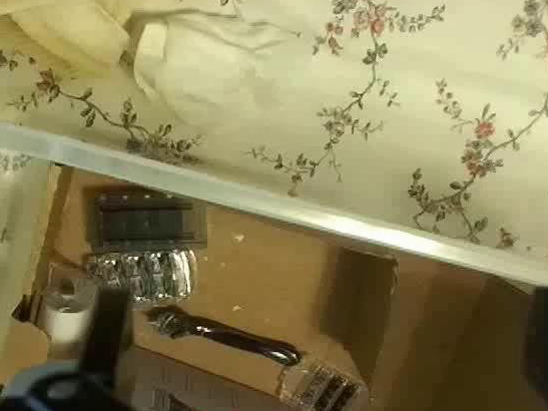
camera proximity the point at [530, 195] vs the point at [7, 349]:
The point at [7, 349].
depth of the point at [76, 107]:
0.558 m.
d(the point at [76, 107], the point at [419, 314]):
0.325 m.
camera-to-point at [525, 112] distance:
0.609 m.
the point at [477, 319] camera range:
0.617 m.
